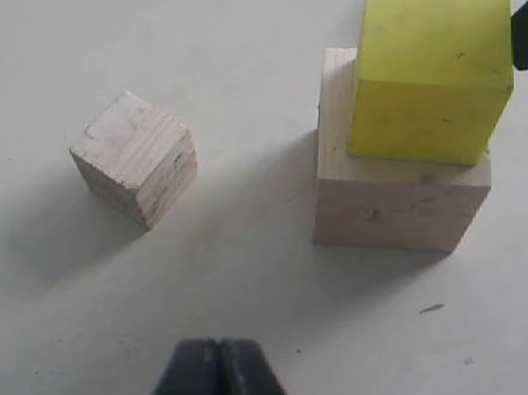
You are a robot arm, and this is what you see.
(1) Grasp planning: width of the small tan cube @ (136, 159)? Say it as you would aloud.
Solution: seven centimetres
(2) Distance of the small tan cube @ (136, 159) from the lens? Say it as you would aloud.
Solution: thirty-eight centimetres
(3) Tell me the distance between the camera and the yellow cube @ (435, 74). Say it as you would aloud.
Solution: twenty-eight centimetres
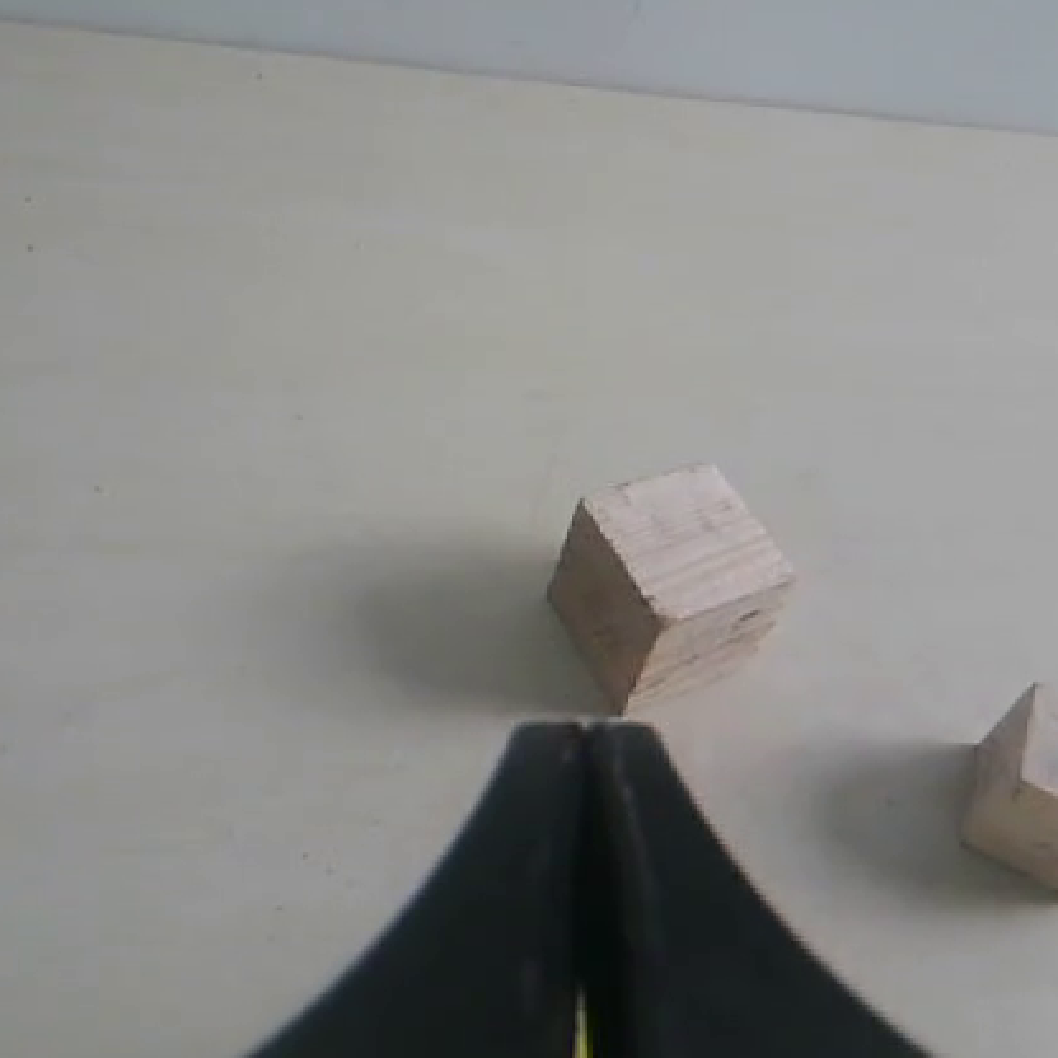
(4) Distance of the small tan cube @ (670, 588) from the lens? Say it as you would aloud.
Solution: thirty-five centimetres
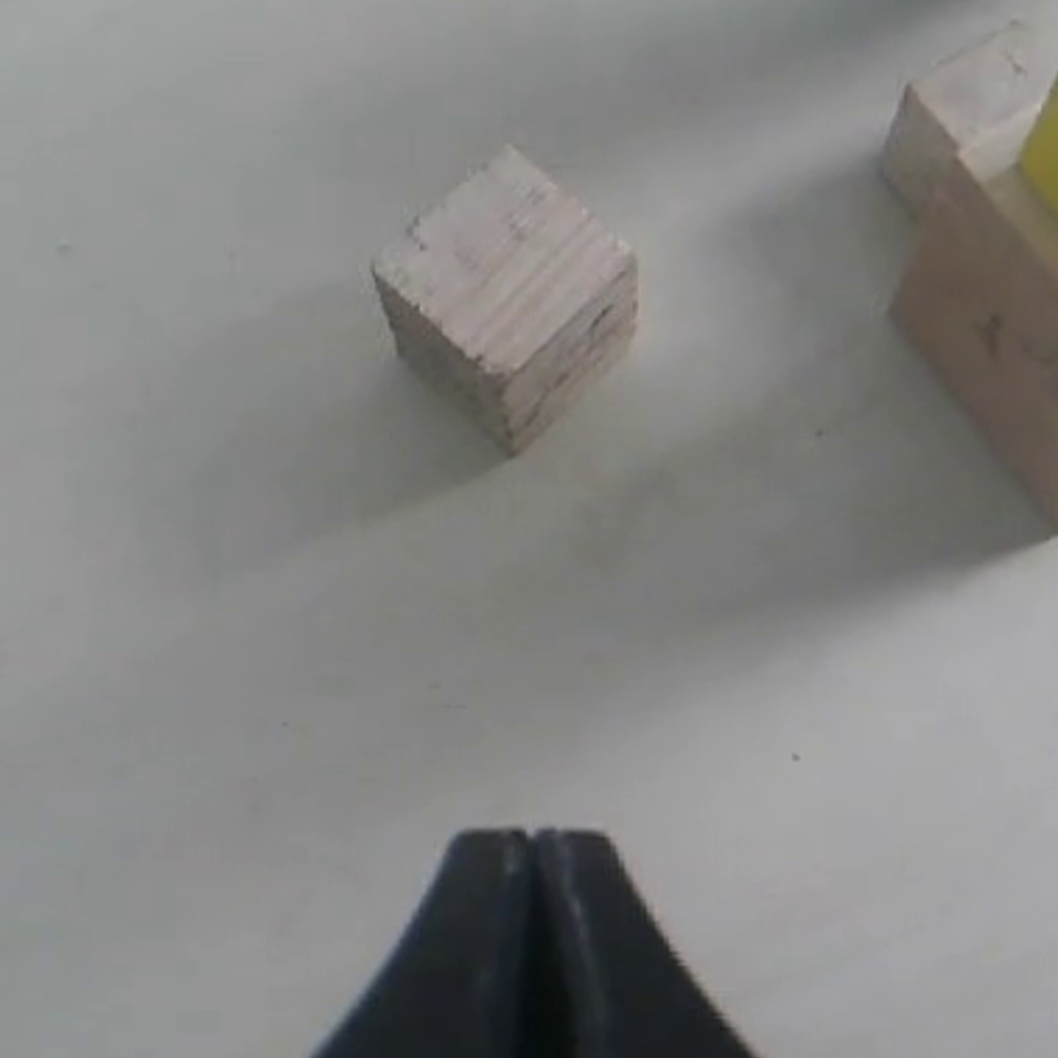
(5) Distance of the smallest tan cube @ (508, 286) from the lens? Say it as you would aloud.
Solution: thirty-five centimetres
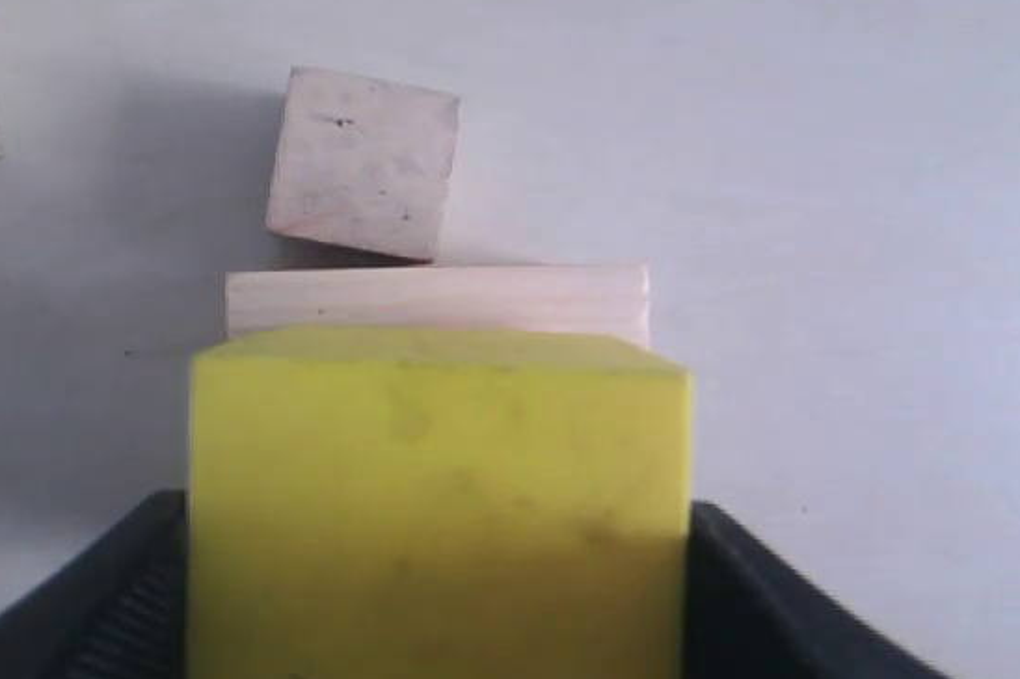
(6) Distance of the small tan cube @ (365, 157) from the lens? Say it as you would aloud.
Solution: twenty-one centimetres
